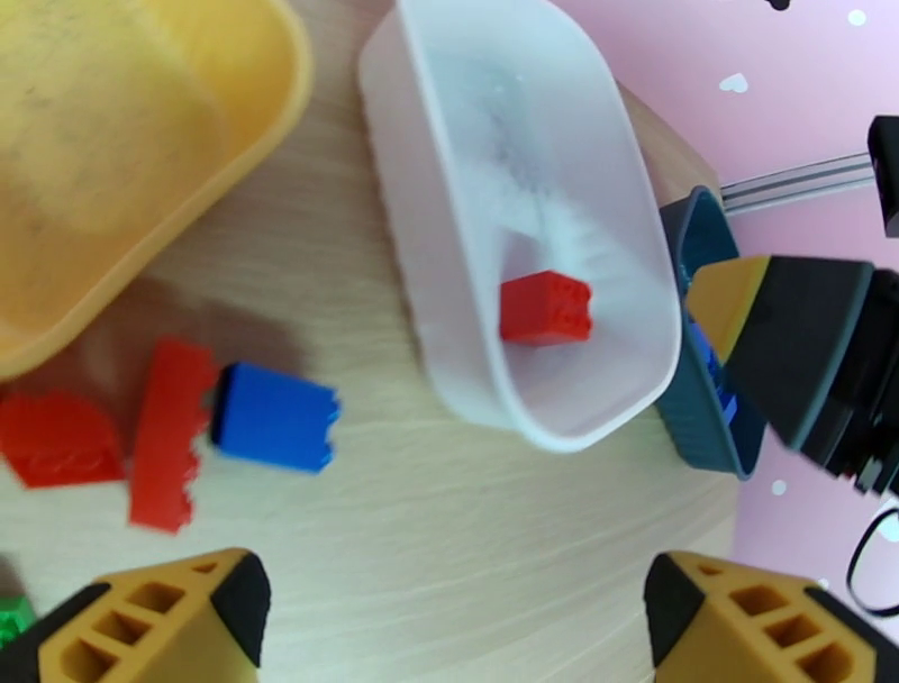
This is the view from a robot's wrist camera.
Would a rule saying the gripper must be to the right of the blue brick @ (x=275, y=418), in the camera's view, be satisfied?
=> yes
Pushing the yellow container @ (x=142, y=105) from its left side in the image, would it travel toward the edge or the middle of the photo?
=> the middle
